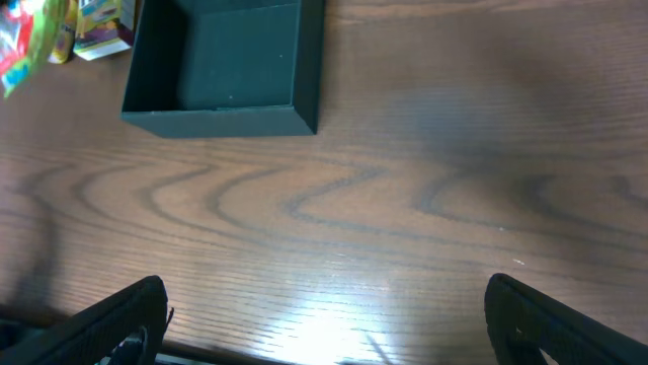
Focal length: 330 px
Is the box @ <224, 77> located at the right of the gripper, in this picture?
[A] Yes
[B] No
[B]
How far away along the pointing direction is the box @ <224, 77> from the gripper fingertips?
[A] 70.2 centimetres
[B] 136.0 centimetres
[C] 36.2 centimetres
[C]
